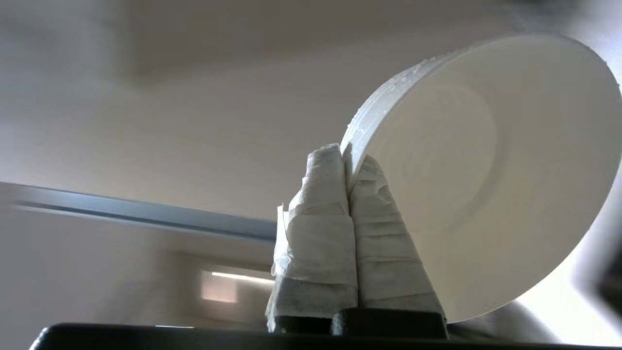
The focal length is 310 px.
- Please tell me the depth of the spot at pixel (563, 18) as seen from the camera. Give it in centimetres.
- 49.3cm
